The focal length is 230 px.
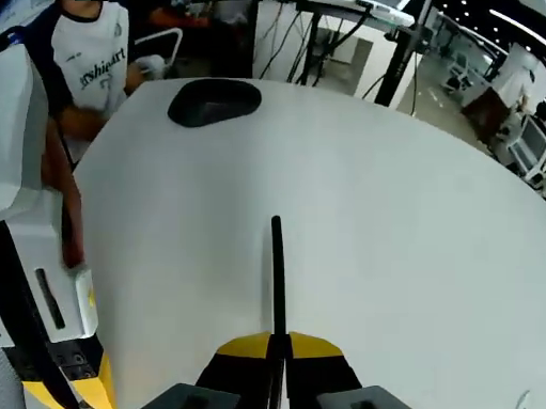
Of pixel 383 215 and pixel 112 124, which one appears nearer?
pixel 383 215

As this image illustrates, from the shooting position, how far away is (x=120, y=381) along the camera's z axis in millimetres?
88

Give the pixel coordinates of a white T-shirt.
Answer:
[104, 54]

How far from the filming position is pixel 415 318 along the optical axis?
0.133m

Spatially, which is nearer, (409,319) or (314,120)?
(409,319)

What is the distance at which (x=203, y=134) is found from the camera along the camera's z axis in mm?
213

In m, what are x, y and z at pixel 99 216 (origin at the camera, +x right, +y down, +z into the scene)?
(-0.147, 0.007, 0.152)

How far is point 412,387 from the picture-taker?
4.01 inches

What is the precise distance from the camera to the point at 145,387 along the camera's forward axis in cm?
9.1

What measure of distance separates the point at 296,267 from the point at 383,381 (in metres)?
0.107

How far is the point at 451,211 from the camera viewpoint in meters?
0.198

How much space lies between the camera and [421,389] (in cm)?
10.0

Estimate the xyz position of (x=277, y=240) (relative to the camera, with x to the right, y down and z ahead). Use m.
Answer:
(0.003, 0.025, 0.152)

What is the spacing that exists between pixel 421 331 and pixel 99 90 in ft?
2.488

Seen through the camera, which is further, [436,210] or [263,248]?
[436,210]

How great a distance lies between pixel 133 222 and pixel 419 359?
0.247 meters

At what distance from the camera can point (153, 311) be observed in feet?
0.396

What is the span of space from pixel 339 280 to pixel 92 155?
0.896 ft
